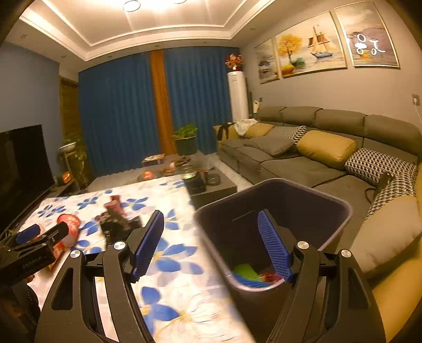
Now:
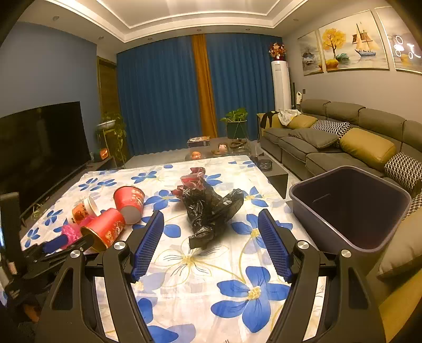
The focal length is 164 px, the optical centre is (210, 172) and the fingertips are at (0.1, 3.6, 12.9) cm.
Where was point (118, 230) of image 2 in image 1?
[57, 252]
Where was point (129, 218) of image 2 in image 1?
[66, 242]
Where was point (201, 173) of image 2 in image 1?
[116, 201]
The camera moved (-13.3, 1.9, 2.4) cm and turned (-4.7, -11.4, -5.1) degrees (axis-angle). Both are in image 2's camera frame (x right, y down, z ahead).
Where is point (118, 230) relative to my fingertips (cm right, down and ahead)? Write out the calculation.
Match in image 1: (57, 252)
Lens distortion: too large to triangulate
Estimated depth ~ 26.5 cm
Right of the camera ~ -17.7 cm
Down from the camera ~ 11.2 cm
From the fingertips = (right, down, depth) - fingertips = (-17.7, 11.2, 26.5) - (0.1, 3.6, 12.9) = (-17.8, 7.6, 13.6) cm
Would closing now pinch that exact spot? no
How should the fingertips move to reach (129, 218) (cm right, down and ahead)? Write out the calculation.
Match in image 1: (66, 242)
Lens distortion: too large to triangulate
Estimated depth ~ 30.3 cm
Right of the camera ~ -17.0 cm
Down from the camera ~ 9.5 cm
From the fingertips = (right, down, depth) - fingertips = (-17.0, 9.5, 30.3) - (0.1, 3.6, 12.9) = (-17.1, 5.9, 17.4) cm
Would closing now pinch that exact spot? no
